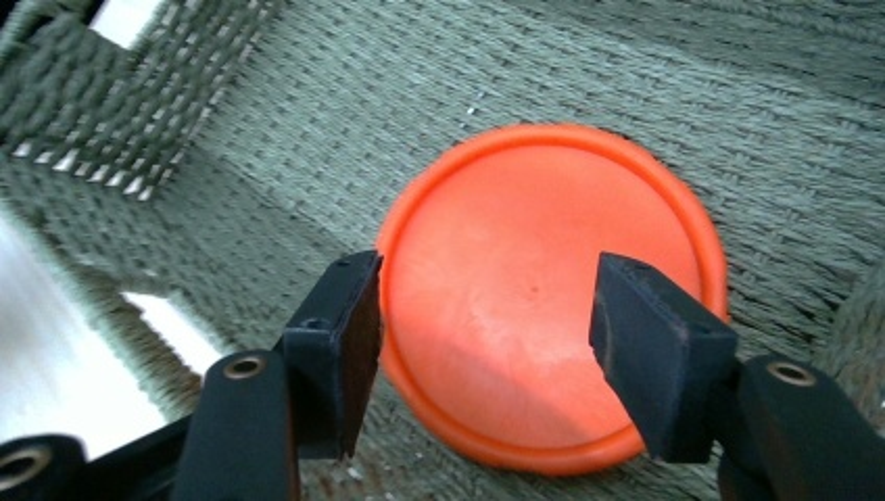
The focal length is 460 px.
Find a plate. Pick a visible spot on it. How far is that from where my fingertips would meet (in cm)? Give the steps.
Where the fingertips would meet: pixel (477, 276), depth ≈ 11.2 cm
Plate: pixel (547, 291), depth ≈ 19.6 cm
Ahead = object depth − fingertip depth = 19.6 − 11.2 = 8.4 cm
Right of the fingertips ≈ 3.7 cm
Down from the fingertips ≈ 1.1 cm
Distance = √(ahead² + right² + down²) = √(8.4² + 3.7² + 1.1²) = 9.2 cm
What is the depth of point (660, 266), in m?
0.183
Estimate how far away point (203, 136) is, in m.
0.326
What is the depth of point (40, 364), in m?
0.348
